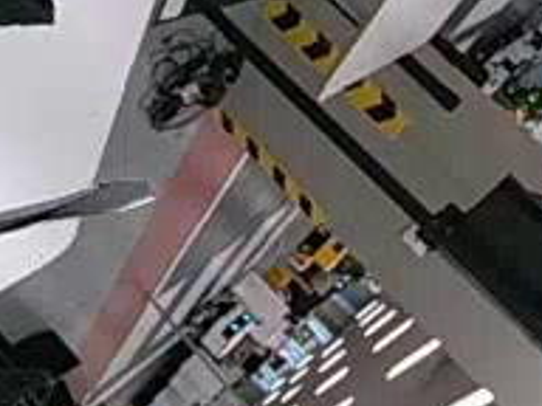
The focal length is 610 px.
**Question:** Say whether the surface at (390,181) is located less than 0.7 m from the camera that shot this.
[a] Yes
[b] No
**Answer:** [b] No

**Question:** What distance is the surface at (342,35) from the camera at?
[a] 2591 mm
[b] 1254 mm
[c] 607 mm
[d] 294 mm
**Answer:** [a] 2591 mm

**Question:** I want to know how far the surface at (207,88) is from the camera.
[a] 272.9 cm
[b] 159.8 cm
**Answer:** [a] 272.9 cm

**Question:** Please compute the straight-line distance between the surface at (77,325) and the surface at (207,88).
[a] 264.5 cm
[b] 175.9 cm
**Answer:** [a] 264.5 cm

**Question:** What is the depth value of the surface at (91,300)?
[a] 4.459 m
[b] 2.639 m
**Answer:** [a] 4.459 m

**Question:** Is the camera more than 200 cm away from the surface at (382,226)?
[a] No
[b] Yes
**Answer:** [b] Yes

